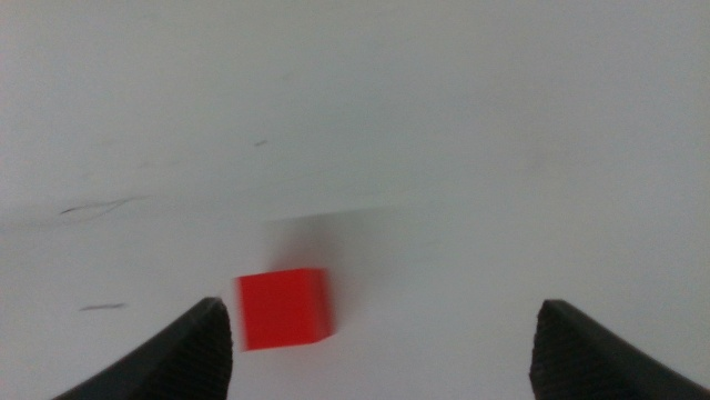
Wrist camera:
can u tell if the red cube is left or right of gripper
Left.

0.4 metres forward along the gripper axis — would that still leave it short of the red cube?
Nope.

